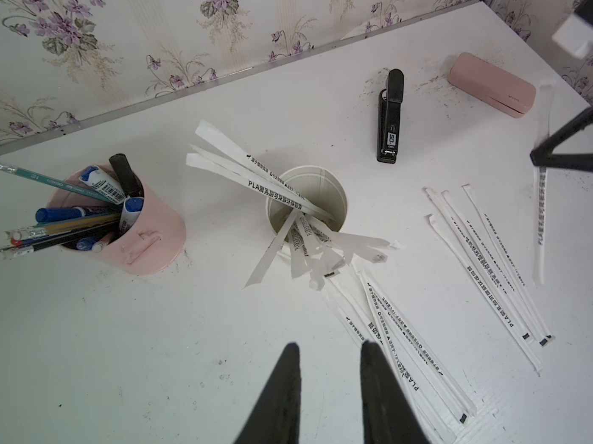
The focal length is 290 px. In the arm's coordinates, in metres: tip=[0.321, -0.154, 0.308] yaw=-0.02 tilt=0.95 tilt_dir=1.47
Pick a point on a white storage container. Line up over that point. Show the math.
White storage container: at (314, 183)
Where the gripper would land: (311, 353)
Gap right in the picture ~ -0.008 m
Gap up in the picture ~ 0.177 m
Picture right, in the arm's axes = (cos(yaw), sin(yaw)) = (cos(-0.02), sin(-0.02)) = (1.000, -0.020)
Picture up, in the arm's axes = (-sin(yaw), cos(yaw)) = (0.020, 1.000)
Move = gap right * picture right + gap up * picture up = -0.008 * (1.000, -0.020) + 0.177 * (0.020, 1.000) = (-0.004, 0.177) m
New position = tip + move = (0.321, -0.154) + (-0.004, 0.177) = (0.317, 0.023) m
Length of the move = sqrt((-0.004)**2 + 0.177**2) = 0.177 m
Lined up to begin with (within 0.02 m)? 0.177 >= 0.02, so no
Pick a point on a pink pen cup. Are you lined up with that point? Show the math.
Pink pen cup: at (146, 236)
Where the gripper would land: (311, 353)
Gap right in the picture ~ -0.183 m
Gap up in the picture ~ 0.105 m
Picture right, in the arm's axes = (cos(yaw), sin(yaw)) = (cos(-0.02), sin(-0.02)) = (1.000, -0.020)
Picture up, in the arm's axes = (-sin(yaw), cos(yaw)) = (0.020, 1.000)
Move = gap right * picture right + gap up * picture up = -0.183 * (1.000, -0.020) + 0.105 * (0.020, 1.000) = (-0.181, 0.109) m
New position = tip + move = (0.321, -0.154) + (-0.181, 0.109) = (0.140, -0.045) m
Length of the move = sqrt((-0.181)**2 + 0.109**2) = 0.211 m
Lined up (within 0.02 m)? 0.211 >= 0.02, so no
